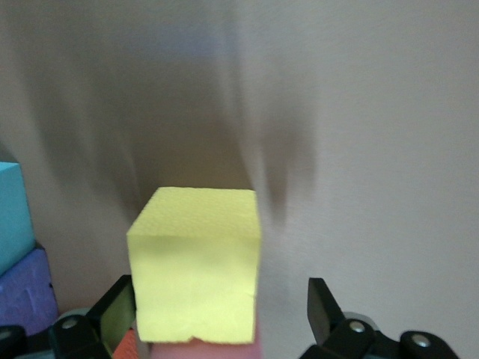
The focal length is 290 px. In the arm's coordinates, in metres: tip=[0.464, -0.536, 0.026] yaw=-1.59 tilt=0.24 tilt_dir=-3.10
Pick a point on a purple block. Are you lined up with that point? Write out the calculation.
Purple block: at (28, 307)
Spot straight below the gripper: (223, 292)
Offset right in the picture ≈ -0.123 m
Offset up in the picture ≈ -0.016 m
Picture right, in the arm's axes = (cos(yaw), sin(yaw)) = (cos(-1.59), sin(-1.59)) = (-0.019, -1.000)
Picture up, in the arm's axes = (-sin(yaw), cos(yaw)) = (1.000, -0.019)
Move = offset right × picture right + offset up × picture up = -0.123 × (-0.019, -1.000) + (-0.016) × (1.000, -0.019) = (-0.014, 0.123) m
Target = tip + move = (0.464, -0.536) + (-0.014, 0.123) = (0.450, -0.413) m
Length of the move = √((-0.014)² + 0.123²) = 0.124 m
Lined up (within 0.02 m)? 0.124 ≥ 0.02, so no
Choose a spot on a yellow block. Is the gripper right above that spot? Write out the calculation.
Yellow block: at (195, 237)
Spot straight below the gripper: (223, 292)
Offset right in the picture ≈ -0.009 m
Offset up in the picture ≈ 0.051 m
Picture right, in the arm's axes = (cos(yaw), sin(yaw)) = (cos(-1.59), sin(-1.59)) = (-0.019, -1.000)
Picture up, in the arm's axes = (-sin(yaw), cos(yaw)) = (1.000, -0.019)
Move = offset right × picture right + offset up × picture up = -0.009 × (-0.019, -1.000) + 0.051 × (1.000, -0.019) = (0.051, 0.008) m
Target = tip + move = (0.464, -0.536) + (0.051, 0.008) = (0.515, -0.528) m
Length of the move = √(0.051² + 0.008²) = 0.052 m
Lined up (within 0.02 m)? 0.052 ≥ 0.02, so no
